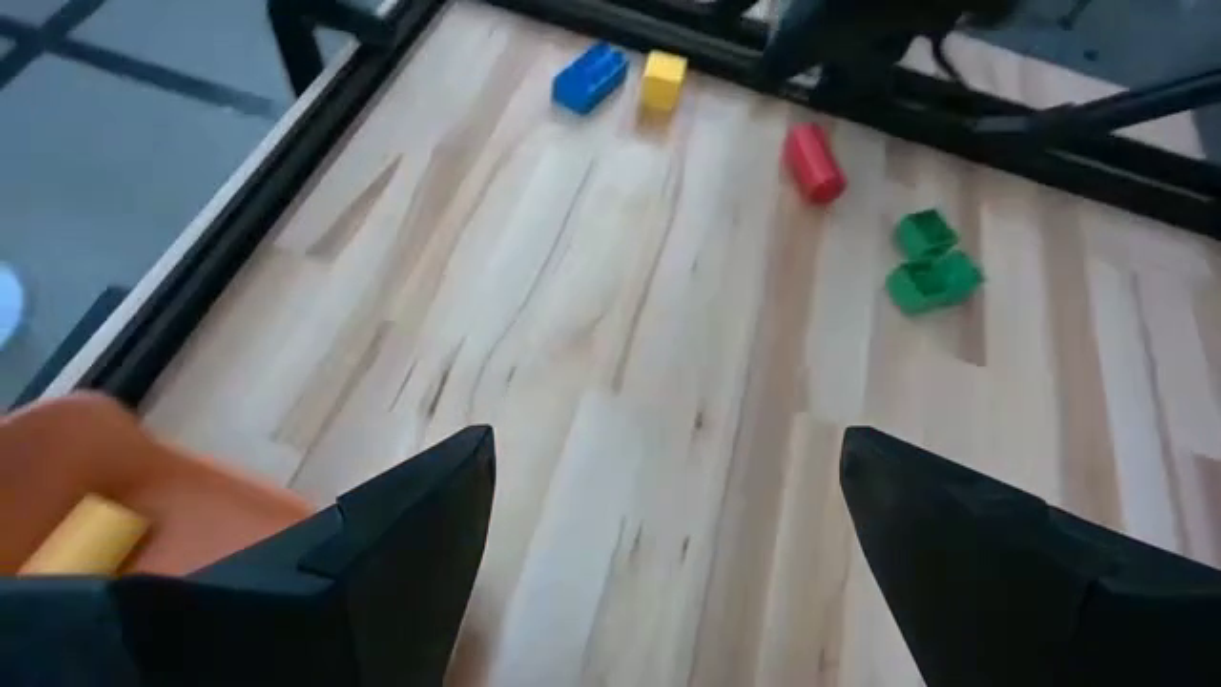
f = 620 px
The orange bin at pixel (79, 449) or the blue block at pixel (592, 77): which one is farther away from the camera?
the blue block
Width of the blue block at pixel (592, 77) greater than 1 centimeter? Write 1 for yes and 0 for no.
1
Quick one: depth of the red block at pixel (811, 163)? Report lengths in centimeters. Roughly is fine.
47 centimeters
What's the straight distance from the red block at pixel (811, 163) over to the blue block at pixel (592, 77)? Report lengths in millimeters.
185 millimeters
